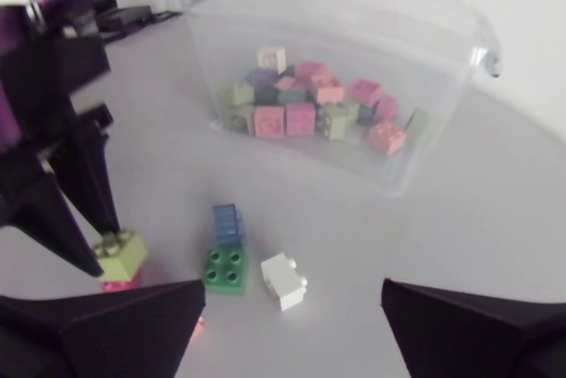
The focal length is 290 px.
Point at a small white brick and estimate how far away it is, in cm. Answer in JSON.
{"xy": [287, 281], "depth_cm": 20.1}
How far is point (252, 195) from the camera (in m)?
0.281
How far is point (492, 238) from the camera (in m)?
0.255
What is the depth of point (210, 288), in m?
0.213
